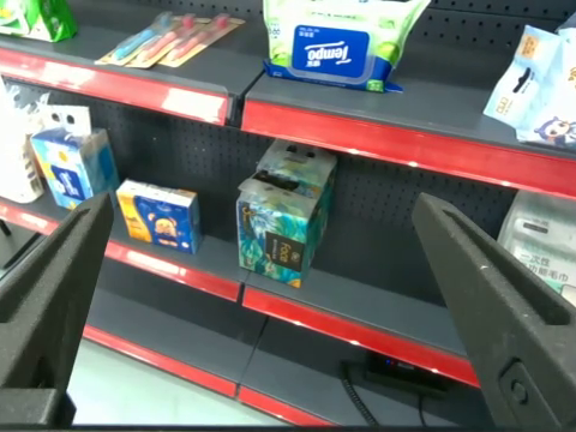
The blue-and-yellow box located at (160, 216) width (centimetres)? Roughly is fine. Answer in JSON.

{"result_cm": 16}

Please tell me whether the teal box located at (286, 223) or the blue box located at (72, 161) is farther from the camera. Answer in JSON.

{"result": "blue box"}

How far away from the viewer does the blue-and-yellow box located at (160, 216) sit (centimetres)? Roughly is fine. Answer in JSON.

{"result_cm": 75}

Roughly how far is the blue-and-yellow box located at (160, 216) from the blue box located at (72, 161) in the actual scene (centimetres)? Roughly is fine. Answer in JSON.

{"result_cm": 21}

